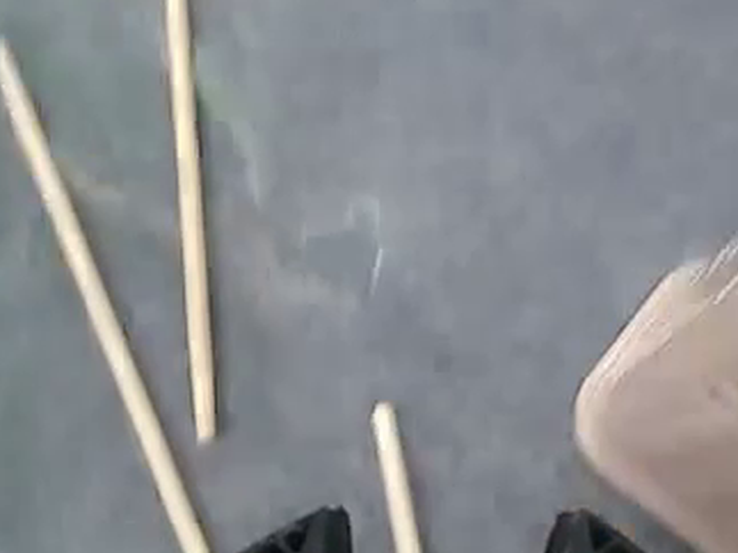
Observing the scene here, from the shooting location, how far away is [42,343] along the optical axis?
292 mm

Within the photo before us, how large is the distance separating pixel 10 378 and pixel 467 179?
0.141 metres

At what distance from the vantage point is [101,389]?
0.288 meters

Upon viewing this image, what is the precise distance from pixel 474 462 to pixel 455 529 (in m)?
0.019

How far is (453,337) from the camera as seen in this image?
293 millimetres

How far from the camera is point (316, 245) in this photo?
11.90 inches

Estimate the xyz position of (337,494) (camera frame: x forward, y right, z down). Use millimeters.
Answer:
(279, -9, 60)

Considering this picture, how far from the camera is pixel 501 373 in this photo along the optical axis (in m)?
0.290

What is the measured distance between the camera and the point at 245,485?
27.9cm

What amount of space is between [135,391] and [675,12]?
0.202 m

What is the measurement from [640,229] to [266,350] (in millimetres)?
116

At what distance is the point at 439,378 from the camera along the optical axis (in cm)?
28.9

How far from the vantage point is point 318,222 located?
305mm

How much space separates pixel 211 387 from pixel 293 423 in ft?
0.082

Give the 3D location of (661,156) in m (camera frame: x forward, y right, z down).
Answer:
(0.312, 0.089, -0.036)

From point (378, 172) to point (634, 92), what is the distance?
0.273 ft

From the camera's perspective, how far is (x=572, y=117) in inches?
12.45

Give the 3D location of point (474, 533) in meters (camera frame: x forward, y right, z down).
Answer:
(0.275, 0.029, 0.070)
